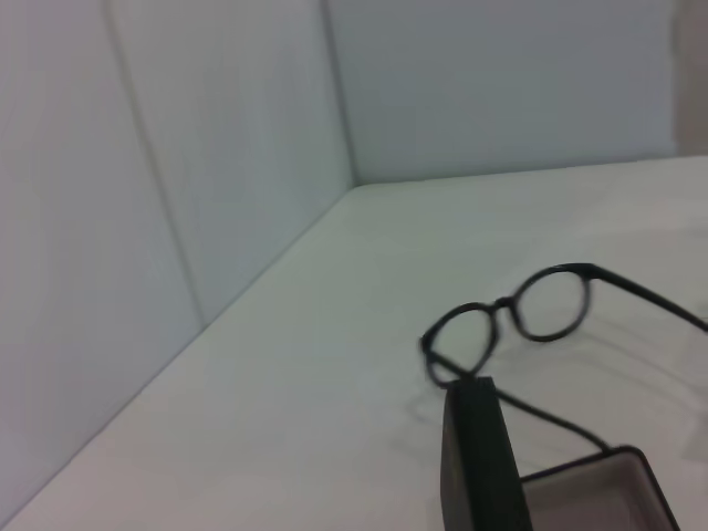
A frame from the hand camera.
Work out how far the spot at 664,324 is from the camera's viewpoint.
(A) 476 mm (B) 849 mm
(A) 476 mm
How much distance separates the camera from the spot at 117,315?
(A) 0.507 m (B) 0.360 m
(A) 0.507 m
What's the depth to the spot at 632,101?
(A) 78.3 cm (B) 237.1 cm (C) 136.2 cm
(A) 78.3 cm
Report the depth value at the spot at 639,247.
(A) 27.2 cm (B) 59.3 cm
(B) 59.3 cm
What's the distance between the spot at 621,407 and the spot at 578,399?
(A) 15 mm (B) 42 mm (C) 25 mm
(C) 25 mm
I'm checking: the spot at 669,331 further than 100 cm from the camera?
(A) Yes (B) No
(B) No
